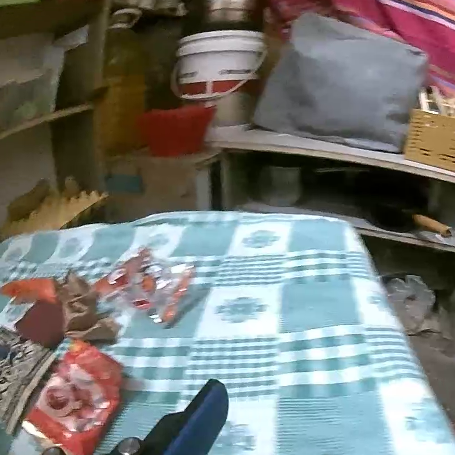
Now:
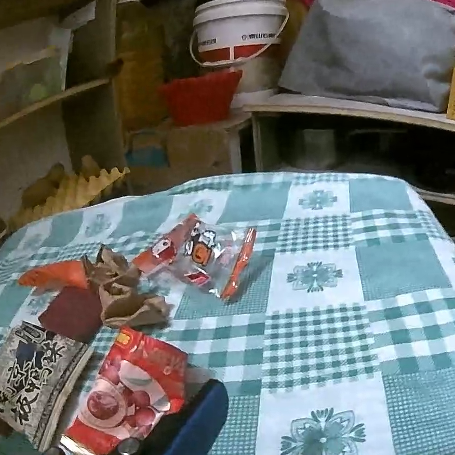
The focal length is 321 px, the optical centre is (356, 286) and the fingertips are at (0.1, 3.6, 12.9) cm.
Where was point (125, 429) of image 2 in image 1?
[72, 419]
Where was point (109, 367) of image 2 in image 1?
[62, 368]
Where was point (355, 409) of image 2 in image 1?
[250, 423]
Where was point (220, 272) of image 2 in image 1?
[164, 300]
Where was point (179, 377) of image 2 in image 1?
[115, 382]
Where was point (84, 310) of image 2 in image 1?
[52, 322]
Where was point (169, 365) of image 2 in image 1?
[107, 372]
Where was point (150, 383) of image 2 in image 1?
[92, 385]
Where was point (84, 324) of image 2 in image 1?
[50, 334]
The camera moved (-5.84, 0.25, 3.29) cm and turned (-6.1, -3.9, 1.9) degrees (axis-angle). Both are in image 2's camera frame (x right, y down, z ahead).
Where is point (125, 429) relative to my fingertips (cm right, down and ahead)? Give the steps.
Same point in image 1: (72, 419)
Lens distortion: too large to triangulate
Depth ≈ 14.5 cm
Right of the camera ≈ -14.3 cm
Down from the camera ≈ 8.9 cm
Offset = (right, down, depth) - fingertips = (-14.3, 8.9, 14.5) - (0.1, 3.6, 12.9) = (-14.4, 5.3, 1.6) cm
Between the fingers? no
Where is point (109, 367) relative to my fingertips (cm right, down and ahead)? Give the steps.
Same point in image 1: (62, 368)
Lens distortion: too large to triangulate
Depth ≈ 14.2 cm
Right of the camera ≈ -14.5 cm
Down from the camera ≈ 4.8 cm
Offset = (right, down, depth) - fingertips = (-14.5, 4.8, 14.2) - (0.1, 3.6, 12.9) = (-14.6, 1.2, 1.3) cm
Between the fingers? no
